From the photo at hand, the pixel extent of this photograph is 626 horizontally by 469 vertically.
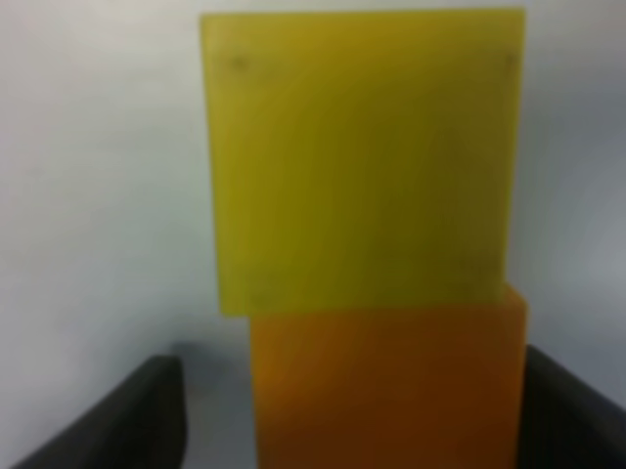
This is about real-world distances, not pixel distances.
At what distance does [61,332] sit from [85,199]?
2.7 centimetres

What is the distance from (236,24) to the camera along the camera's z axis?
0.077m

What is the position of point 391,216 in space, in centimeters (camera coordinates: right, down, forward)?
(1.1, -0.3, 8.2)

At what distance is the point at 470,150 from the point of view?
0.081 m

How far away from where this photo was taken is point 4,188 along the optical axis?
4.36 inches

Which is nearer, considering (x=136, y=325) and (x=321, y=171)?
(x=321, y=171)

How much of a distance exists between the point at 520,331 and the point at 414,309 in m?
0.018

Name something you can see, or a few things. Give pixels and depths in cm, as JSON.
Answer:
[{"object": "orange cube", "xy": [386, 386], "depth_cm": 9.1}, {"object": "yellow cube", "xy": [362, 155], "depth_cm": 7.9}]

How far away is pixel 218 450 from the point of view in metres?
0.129

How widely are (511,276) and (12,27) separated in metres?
0.105

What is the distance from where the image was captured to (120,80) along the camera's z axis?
108 mm

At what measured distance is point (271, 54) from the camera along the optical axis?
0.258 feet

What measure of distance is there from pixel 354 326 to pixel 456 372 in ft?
0.059

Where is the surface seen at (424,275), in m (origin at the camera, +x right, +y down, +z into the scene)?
(0.016, 0.006, 0.085)

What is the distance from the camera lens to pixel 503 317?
3.50 inches

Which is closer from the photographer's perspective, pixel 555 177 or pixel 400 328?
pixel 400 328

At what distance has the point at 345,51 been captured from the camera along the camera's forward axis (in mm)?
79

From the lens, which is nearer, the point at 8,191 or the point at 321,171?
the point at 321,171
